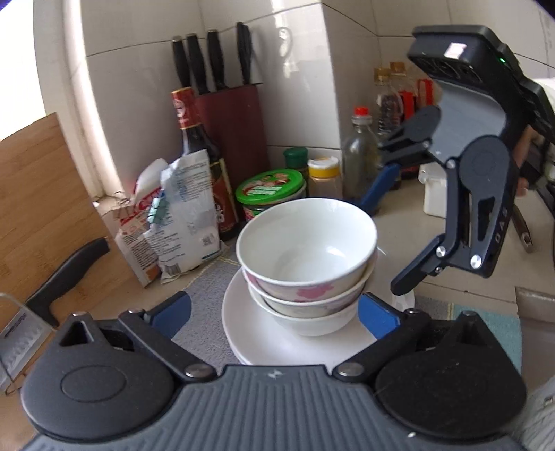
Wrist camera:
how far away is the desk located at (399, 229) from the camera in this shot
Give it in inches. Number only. 14.2
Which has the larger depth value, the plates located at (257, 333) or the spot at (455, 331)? plates located at (257, 333)
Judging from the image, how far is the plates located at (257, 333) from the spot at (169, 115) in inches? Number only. 14.7
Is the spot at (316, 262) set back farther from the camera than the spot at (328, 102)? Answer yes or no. no
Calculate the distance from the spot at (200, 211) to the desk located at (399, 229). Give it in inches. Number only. 11.5
